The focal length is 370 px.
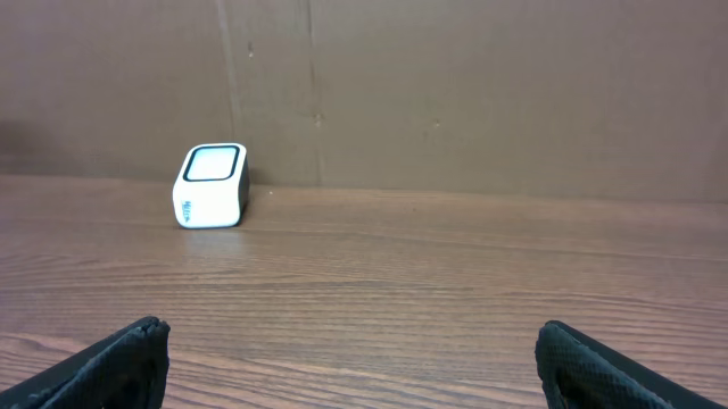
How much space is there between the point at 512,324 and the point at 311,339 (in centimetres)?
18.9

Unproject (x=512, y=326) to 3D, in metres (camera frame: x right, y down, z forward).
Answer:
(0.142, 0.116, 0.344)

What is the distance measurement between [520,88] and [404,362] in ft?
1.419

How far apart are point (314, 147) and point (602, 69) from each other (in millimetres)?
445

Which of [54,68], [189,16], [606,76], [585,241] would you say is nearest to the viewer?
[585,241]

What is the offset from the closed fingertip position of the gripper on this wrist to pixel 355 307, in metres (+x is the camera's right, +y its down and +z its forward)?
(-0.005, 0.070, 0.277)

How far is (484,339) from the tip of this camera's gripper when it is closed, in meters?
0.277

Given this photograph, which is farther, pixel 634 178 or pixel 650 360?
pixel 634 178

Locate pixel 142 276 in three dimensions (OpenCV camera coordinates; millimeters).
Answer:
(-252, 85, 423)

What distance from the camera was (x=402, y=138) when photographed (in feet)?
1.969

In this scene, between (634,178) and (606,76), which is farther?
(634,178)

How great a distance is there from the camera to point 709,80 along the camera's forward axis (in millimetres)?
503

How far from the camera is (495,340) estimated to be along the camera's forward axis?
1.084ft

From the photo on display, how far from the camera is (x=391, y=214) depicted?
0.555 meters

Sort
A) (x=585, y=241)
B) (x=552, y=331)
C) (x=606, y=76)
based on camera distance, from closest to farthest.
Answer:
(x=552, y=331)
(x=585, y=241)
(x=606, y=76)

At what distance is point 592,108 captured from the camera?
539mm

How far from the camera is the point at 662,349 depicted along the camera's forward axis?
31.7 cm

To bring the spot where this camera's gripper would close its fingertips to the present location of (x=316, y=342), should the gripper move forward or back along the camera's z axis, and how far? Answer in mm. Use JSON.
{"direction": "forward", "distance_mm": 236}

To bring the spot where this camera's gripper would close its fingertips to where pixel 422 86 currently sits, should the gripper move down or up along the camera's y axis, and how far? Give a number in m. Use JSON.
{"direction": "up", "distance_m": 0.212}

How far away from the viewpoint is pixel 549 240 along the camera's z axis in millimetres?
481

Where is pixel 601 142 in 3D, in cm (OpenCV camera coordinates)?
(36.6, -9.2, 55.7)

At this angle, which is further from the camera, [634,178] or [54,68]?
[54,68]

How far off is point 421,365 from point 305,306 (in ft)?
0.427

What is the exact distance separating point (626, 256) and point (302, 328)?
396 mm

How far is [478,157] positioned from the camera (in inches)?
23.42

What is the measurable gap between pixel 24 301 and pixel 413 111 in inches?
21.26

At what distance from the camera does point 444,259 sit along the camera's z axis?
44.7cm
